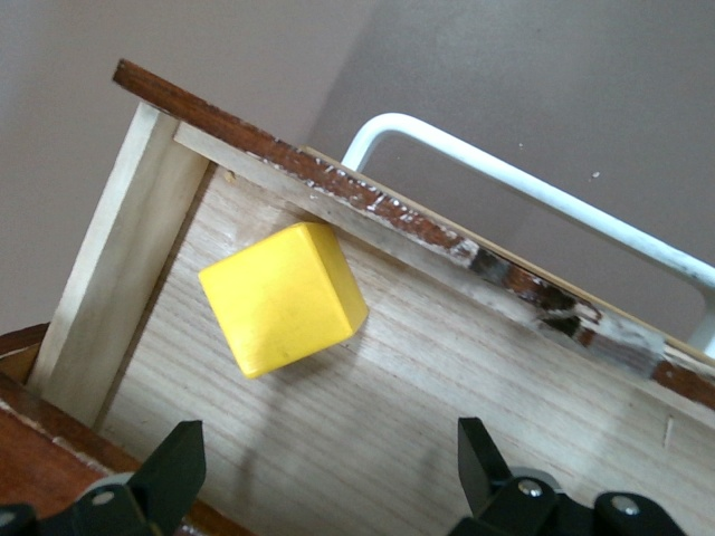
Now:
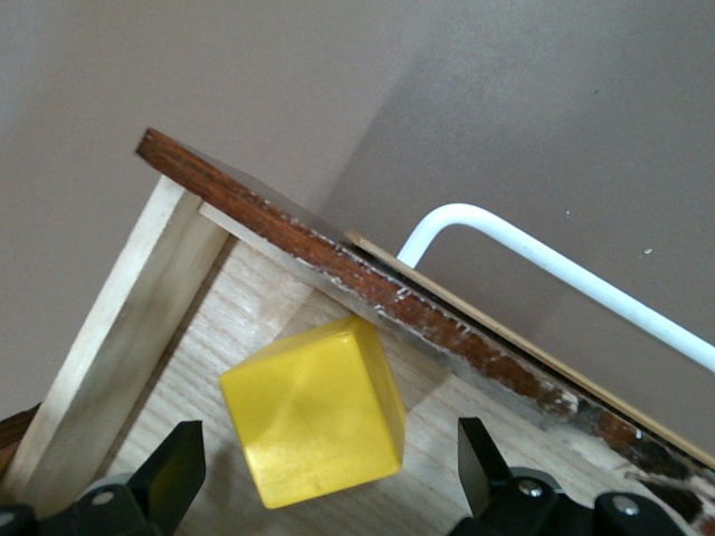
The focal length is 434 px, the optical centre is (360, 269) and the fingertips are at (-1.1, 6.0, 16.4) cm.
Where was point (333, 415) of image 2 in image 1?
[293, 292]
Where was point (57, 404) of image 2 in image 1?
[68, 308]
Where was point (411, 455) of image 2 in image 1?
[375, 348]
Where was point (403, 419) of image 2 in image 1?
[363, 311]
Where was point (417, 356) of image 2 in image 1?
[373, 259]
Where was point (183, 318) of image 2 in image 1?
[173, 247]
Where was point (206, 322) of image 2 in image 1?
[192, 248]
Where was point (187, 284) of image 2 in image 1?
[171, 212]
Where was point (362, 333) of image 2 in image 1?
[318, 231]
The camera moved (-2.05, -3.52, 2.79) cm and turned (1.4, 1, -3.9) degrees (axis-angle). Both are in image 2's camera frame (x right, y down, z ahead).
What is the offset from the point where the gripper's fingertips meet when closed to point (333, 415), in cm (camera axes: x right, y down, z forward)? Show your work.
Match in image 1: (293, 292)
Lens distortion: small
Corrected for the turn = (293, 292) rotated by (-1.4, -1, 3.9) degrees = (283, 298)
Disparity in y = 298 - 415 = -117 px
Pixels from centre = 298 - 269 = 29 px
Depth = (focal length * move down - pixels from centre * move ahead) / disparity = (434 * (-3.52) - 29 * 2.79) / (-117) = (-1527.68 - 80.91) / (-117) = -1608.59 / (-117) = 13.7 cm
Right of the camera = (x - centre x) * depth / focal length = (333 - 360) * 13.7 / 434 = -0.9 cm
Down from the camera = (y - centre y) * depth / focal length = (415 - 269) * 13.7 / 434 = 4.6 cm
From the fingertips = (right, down, depth) - fingertips = (-0.9, 4.6, 13.7) - (-1.1, 6.0, 16.4) = (0.2, -1.4, -2.7) cm
Between the fingers? maybe
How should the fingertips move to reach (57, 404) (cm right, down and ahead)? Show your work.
Match in image 1: (68, 308)
Lens distortion: small
Corrected for the turn = (68, 308) rotated by (-1.4, -1, 3.9) degrees = (54, 299)
Disparity in y = 299 - 404 = -105 px
Pixels from centre = 299 - 269 = 30 px
Depth = (focal length * move down - pixels from centre * move ahead) / disparity = (434 * (-3.52) - 30 * 2.79) / (-105) = (-1527.68 - 83.7) / (-105) = -1611.38 / (-105) = 15.3 cm
Right of the camera = (x - centre x) * depth / focal length = (57 - 360) * 15.3 / 434 = -10.7 cm
Down from the camera = (y - centre y) * depth / focal length = (404 - 269) * 15.3 / 434 = 4.8 cm
From the fingertips = (right, down, depth) - fingertips = (-10.7, 4.8, 15.3) - (-1.1, 6.0, 16.4) = (-9.6, -1.2, -1.1) cm
Between the fingers? no
